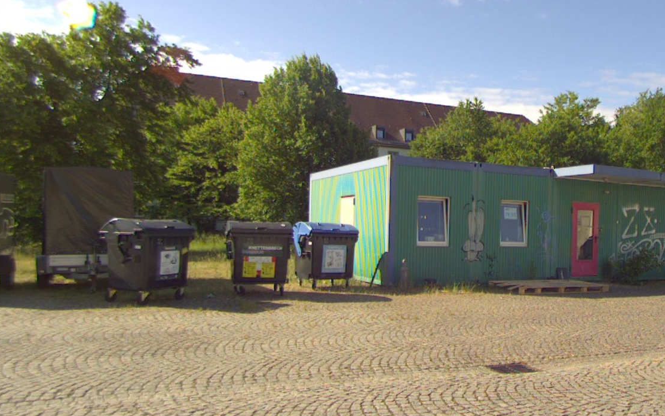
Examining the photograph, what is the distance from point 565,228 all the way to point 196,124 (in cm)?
3964

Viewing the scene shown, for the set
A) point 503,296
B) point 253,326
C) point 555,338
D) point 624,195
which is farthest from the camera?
point 624,195

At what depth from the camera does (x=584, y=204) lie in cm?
1738

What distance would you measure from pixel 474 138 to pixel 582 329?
54.1 m

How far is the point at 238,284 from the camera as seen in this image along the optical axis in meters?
12.0

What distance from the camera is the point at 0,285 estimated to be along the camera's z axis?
12249 millimetres

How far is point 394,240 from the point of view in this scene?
1378 cm

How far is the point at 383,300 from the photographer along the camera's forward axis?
1051 cm

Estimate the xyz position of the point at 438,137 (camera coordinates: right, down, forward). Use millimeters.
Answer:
(11637, -7428, 63818)

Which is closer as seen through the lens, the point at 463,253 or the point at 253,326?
the point at 253,326

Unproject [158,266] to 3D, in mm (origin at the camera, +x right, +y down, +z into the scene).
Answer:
(-3050, 1027, 11066)

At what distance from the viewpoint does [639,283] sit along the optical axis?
13.8m

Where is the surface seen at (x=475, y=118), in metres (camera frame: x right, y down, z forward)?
(14.72, -8.92, 59.46)

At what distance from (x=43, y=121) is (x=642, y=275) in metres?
27.6

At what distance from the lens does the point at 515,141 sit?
4082 cm

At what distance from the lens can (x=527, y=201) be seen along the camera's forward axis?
1517cm

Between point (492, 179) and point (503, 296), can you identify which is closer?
point (503, 296)

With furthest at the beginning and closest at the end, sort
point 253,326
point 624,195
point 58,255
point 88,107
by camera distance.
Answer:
point 88,107
point 624,195
point 58,255
point 253,326

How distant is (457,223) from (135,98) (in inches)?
1171

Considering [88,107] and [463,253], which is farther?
[88,107]

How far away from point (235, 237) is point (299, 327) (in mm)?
4187

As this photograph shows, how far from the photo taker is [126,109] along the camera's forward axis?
3456 cm

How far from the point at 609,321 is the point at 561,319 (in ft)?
2.49
